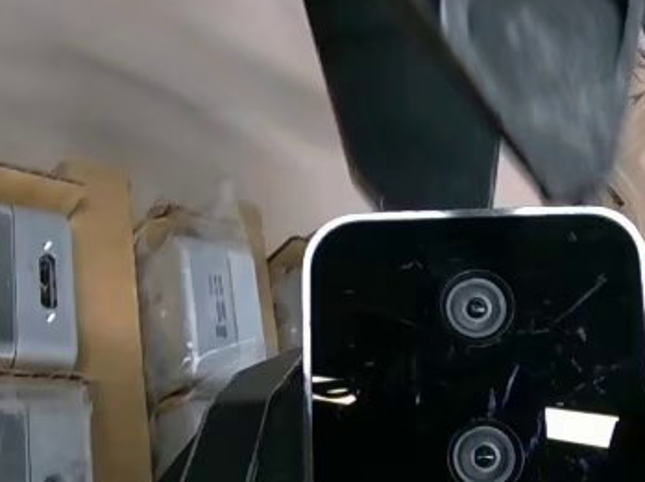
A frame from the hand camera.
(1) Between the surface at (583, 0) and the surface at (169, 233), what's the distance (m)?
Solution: Somewhere around 0.135 meters.
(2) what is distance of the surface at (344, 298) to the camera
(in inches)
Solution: It's roughly 3.5 inches from the lens.
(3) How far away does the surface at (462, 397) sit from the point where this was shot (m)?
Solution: It's about 0.083 meters away.
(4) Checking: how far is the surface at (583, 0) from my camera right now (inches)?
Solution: Looks like 3.1 inches.
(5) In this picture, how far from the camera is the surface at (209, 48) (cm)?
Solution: The camera is 30.5 centimeters from the surface at (209, 48).
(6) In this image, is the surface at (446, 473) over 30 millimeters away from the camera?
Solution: yes
